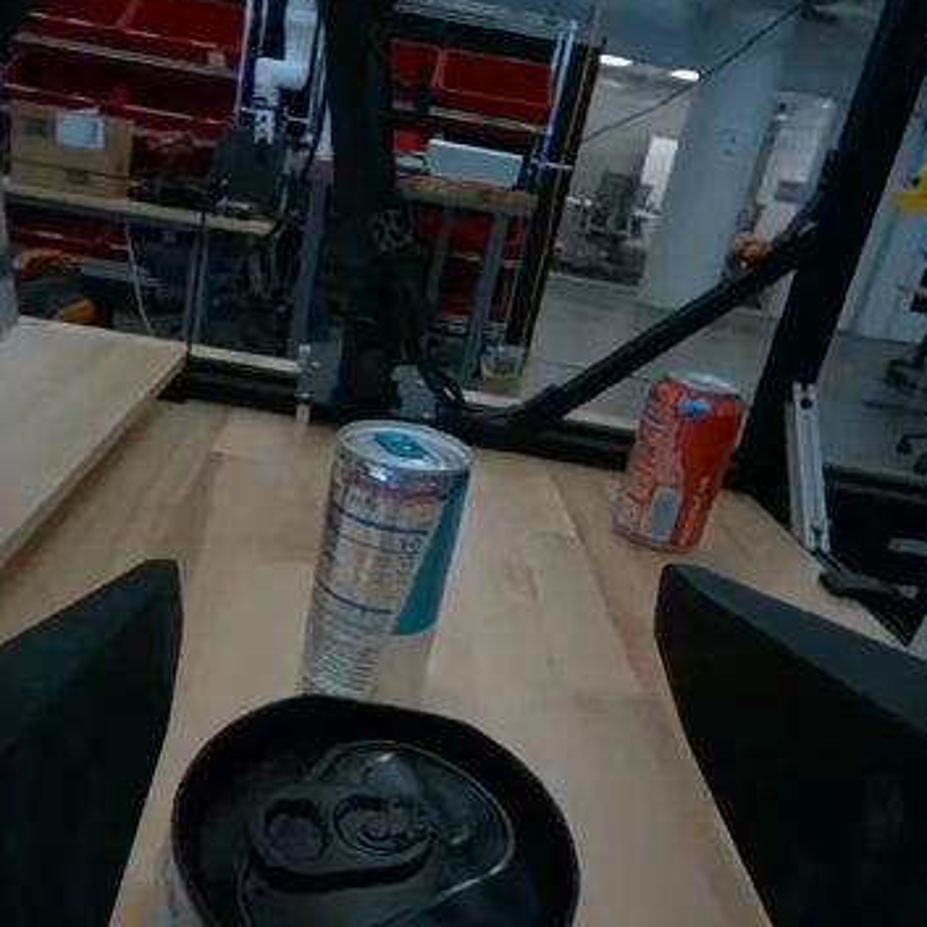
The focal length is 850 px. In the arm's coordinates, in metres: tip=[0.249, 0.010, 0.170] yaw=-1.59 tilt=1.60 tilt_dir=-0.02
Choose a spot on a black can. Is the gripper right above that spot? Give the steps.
Black can: at (361, 818)
Going straight down, the gripper lands at: (398, 799)
Error right in the image: about -0.005 m
Error up in the image: about -0.003 m
Image right, in the arm's axes = (cos(yaw), sin(yaw)) = (cos(-1.59), sin(-1.59)) = (-0.019, -1.000)
Image up, in the arm's axes = (-sin(yaw), cos(yaw)) = (1.000, -0.019)
Move = error right * image right + error up * image up = -0.005 * (-0.019, -1.000) + (-0.003) * (1.000, -0.019) = (-0.003, 0.005) m
Target = tip + move = (0.249, 0.010) + (-0.003, 0.005) = (0.246, 0.015) m
Length of the move = sqrt((-0.003)^2 + 0.005^2) = 0.006 m
Lined up (within 0.02 m)? 0.006 < 0.02, so yes
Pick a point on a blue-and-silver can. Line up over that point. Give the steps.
Blue-and-silver can: at (400, 463)
Going straight down, the gripper lands at: (398, 799)
Error right in the image: about 0.011 m
Error up in the image: about 0.193 m
Image right, in the arm's axes = (cos(yaw), sin(yaw)) = (cos(-1.59), sin(-1.59)) = (-0.019, -1.000)
Image up, in the arm's axes = (-sin(yaw), cos(yaw)) = (1.000, -0.019)
Move = error right * image right + error up * image up = 0.011 * (-0.019, -1.000) + 0.193 * (1.000, -0.019) = (0.193, -0.015) m
Target = tip + move = (0.249, 0.010) + (0.193, -0.015) = (0.442, -0.005) m
Length of the move = sqrt(0.193^2 + (-0.015)^2) = 0.194 m
Lined up to begin with (within 0.02 m)? 0.194 >= 0.02, so no
